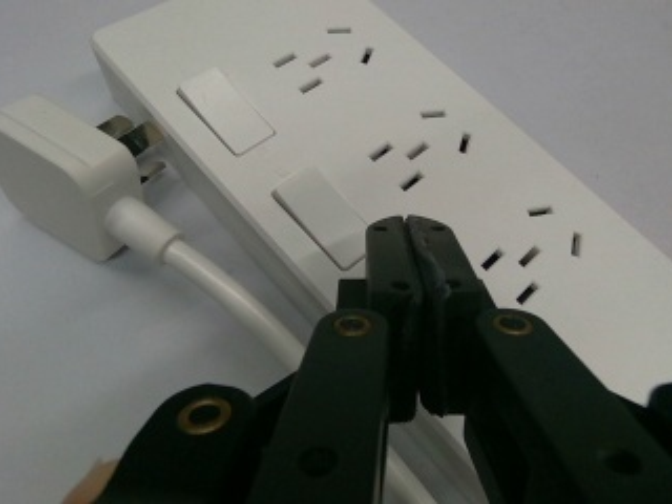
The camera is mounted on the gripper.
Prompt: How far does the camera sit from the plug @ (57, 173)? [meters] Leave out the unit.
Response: 0.110

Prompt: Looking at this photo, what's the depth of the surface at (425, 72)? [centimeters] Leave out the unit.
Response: 14.3

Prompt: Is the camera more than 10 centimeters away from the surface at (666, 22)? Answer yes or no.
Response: yes

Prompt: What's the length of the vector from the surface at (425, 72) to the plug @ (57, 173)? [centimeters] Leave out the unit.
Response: 10.6

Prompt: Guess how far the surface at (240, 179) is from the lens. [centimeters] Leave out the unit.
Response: 12.3

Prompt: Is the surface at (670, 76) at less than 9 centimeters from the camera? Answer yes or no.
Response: no

